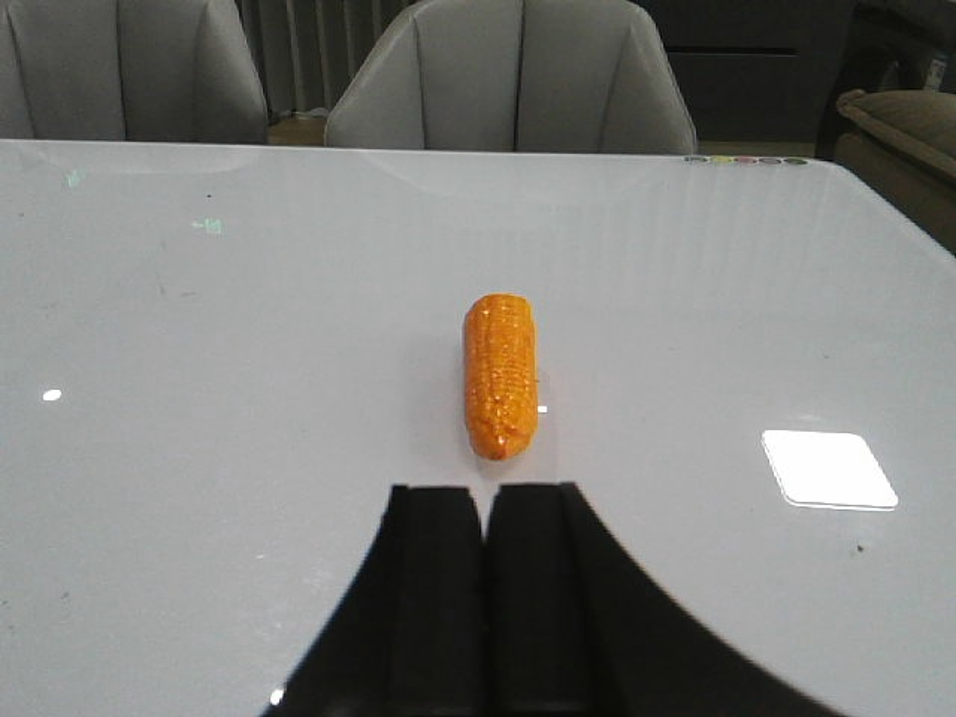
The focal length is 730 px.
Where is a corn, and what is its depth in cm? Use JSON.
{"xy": [501, 374], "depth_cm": 38.9}
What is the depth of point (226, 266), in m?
0.591
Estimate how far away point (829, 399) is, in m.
0.441
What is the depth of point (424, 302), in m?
0.541
